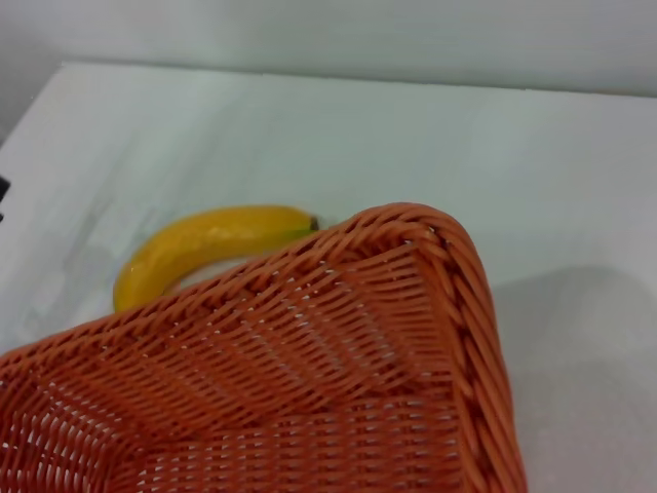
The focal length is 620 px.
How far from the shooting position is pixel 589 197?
359mm

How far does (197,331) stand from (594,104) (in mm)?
276

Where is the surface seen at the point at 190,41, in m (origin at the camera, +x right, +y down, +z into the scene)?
(-0.135, -0.192, 0.583)

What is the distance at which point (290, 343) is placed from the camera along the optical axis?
32.1 cm

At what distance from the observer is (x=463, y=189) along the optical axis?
1.329 feet

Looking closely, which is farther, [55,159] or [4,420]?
[55,159]

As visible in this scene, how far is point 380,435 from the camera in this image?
1.093 feet

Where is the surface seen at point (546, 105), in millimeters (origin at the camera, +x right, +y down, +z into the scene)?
(137, -93, 407)

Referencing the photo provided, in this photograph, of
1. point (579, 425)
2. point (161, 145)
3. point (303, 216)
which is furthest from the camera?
point (161, 145)

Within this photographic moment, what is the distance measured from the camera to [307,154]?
49.8cm

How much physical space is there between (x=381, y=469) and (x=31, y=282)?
42.6cm

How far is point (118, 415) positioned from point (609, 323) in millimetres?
281

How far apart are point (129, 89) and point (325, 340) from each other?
492mm

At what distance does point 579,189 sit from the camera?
365 millimetres

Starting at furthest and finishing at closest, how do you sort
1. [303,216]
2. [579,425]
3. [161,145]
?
[161,145], [303,216], [579,425]

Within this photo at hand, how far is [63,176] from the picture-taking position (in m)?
0.67

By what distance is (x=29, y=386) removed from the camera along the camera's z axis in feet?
1.15

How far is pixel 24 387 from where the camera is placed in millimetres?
351

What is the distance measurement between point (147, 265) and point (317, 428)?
195 millimetres

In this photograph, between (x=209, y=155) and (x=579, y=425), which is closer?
(x=579, y=425)

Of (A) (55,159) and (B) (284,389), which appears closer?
(B) (284,389)

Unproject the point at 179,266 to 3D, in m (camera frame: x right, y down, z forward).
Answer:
(-0.118, 0.014, 0.472)

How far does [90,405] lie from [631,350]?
297 millimetres
